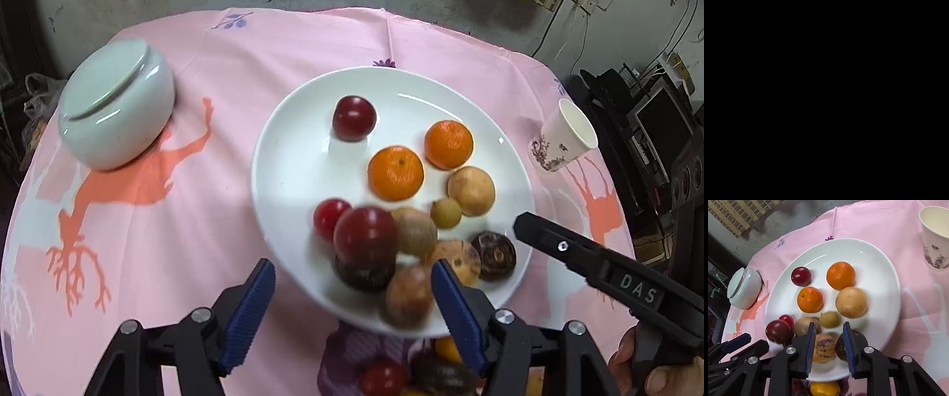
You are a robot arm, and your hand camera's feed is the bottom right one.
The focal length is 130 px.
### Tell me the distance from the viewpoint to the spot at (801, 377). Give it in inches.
2.6

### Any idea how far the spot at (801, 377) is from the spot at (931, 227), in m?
0.225

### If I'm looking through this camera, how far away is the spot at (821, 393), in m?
0.133

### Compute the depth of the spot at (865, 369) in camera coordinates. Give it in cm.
6.5

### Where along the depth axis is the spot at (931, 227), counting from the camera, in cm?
11.8

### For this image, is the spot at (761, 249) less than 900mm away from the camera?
yes

